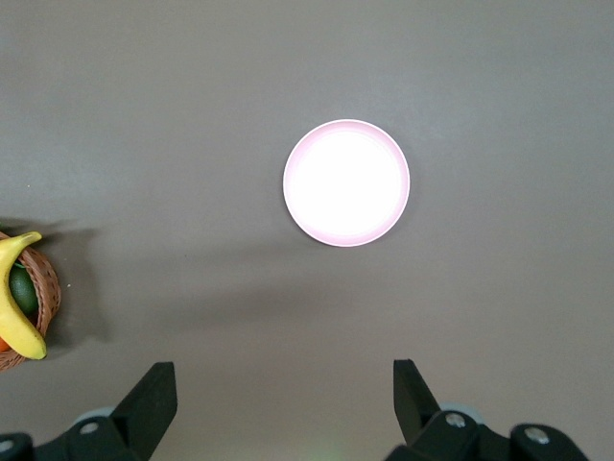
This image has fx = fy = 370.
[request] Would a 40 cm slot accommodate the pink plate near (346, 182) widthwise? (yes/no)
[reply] Yes.
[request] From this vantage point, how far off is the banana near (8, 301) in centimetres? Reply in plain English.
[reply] In this image, the depth of the banana near (8, 301) is roughly 53.7 cm.
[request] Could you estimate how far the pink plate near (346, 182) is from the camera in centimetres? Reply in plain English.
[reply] The depth of the pink plate near (346, 182) is 59.2 cm.
